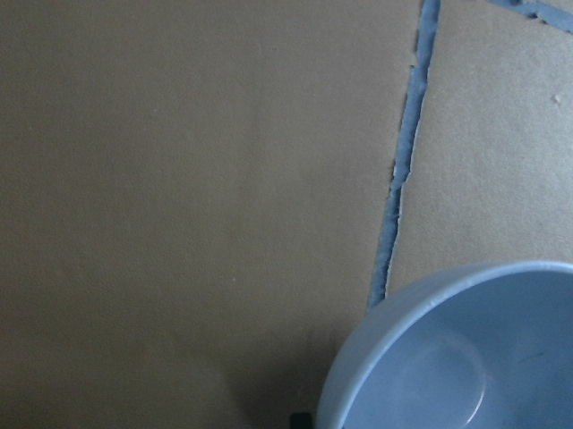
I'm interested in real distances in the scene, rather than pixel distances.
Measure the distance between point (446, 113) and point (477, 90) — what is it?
21 millimetres

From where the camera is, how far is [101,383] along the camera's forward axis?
6.57 inches

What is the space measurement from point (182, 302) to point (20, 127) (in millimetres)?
91

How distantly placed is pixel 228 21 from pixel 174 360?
0.14 m

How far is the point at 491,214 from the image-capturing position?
0.21 meters

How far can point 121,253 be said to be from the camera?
167 millimetres

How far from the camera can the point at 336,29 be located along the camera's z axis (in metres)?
0.18

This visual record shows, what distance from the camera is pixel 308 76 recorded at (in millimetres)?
183

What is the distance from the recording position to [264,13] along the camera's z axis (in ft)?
0.58

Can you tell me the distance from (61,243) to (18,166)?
0.03m

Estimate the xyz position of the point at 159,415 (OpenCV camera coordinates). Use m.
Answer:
(-0.053, 0.083, 0.173)

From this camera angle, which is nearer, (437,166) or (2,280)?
(2,280)

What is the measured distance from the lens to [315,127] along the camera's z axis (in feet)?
0.60

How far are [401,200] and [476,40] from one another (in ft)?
0.29

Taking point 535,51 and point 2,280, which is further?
point 535,51

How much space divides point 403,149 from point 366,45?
5.0cm

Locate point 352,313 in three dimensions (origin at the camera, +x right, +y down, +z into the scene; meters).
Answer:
(0.030, 0.045, 0.192)

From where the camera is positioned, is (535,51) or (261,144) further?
(535,51)

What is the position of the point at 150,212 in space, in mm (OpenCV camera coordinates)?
(-55, -2, 169)

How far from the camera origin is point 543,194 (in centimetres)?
21.6

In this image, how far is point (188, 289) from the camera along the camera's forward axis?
6.84 inches
